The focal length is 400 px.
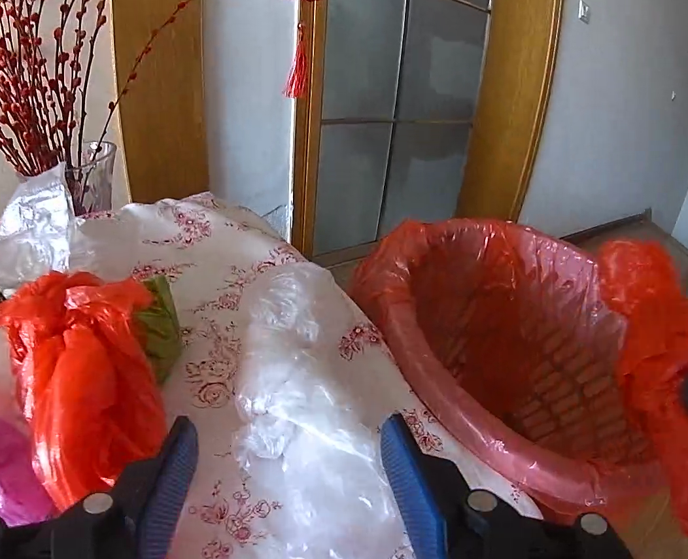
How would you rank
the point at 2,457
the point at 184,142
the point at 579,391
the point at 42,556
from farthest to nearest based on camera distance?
the point at 184,142
the point at 579,391
the point at 2,457
the point at 42,556

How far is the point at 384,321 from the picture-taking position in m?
0.246

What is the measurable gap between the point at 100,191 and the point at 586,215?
94.37 inches

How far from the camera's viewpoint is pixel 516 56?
1.255 meters

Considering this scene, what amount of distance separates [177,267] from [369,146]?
1184 mm

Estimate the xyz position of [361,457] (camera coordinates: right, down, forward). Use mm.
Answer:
(10, 82, 175)

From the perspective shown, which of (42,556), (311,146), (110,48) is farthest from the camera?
(311,146)

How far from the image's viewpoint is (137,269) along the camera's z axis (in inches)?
10.80

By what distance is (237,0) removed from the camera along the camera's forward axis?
0.609m

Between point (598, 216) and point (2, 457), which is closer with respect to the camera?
point (2, 457)

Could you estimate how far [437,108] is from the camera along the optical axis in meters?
1.418

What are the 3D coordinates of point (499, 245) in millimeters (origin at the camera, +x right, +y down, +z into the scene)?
(153, -36, 373)

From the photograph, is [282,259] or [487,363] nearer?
[282,259]

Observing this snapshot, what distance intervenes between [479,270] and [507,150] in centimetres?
127.9

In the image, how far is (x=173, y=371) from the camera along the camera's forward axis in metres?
0.202

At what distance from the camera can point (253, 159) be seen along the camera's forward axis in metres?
0.822

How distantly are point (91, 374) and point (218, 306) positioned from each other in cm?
12.5

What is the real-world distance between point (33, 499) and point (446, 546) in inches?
5.99

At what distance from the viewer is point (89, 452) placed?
11.2cm

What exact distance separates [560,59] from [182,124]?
1.375 metres

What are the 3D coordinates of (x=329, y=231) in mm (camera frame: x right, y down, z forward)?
(-50, -176, 1476)

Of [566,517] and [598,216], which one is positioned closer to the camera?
[566,517]

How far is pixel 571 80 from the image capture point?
4.272ft
